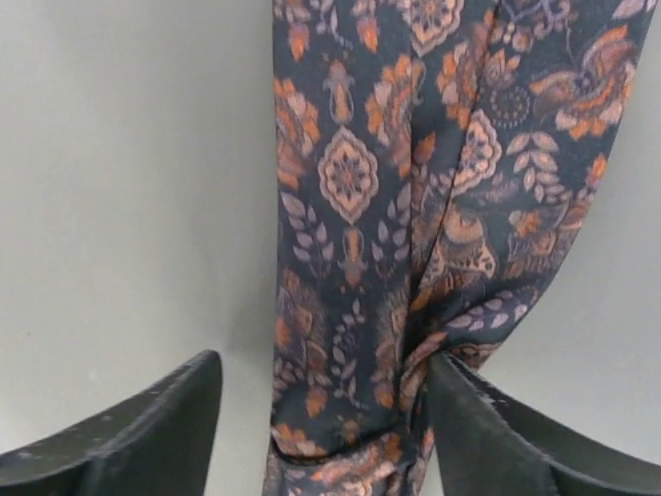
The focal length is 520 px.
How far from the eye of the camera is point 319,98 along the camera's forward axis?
5.46 inches

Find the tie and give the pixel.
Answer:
[376,195]

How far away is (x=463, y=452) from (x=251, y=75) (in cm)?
10.7

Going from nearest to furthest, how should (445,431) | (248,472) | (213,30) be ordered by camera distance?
(445,431) → (213,30) → (248,472)

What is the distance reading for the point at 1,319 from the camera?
16.1cm

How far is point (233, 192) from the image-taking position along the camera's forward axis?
14.9 cm

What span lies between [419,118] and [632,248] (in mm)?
68

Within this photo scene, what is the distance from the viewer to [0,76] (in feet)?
0.49

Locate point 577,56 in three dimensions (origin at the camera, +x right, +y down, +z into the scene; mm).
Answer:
(63, -48, 134)

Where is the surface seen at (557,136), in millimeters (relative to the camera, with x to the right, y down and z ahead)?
(60, -29, 138)

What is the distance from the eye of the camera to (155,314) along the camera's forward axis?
0.513ft

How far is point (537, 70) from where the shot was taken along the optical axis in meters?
0.14

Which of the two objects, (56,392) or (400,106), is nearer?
(400,106)

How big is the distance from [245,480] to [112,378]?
2.08 inches

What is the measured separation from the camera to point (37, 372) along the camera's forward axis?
0.16m

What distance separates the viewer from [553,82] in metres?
0.14

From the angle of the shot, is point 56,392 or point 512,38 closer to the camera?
point 512,38

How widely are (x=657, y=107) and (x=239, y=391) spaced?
140 mm
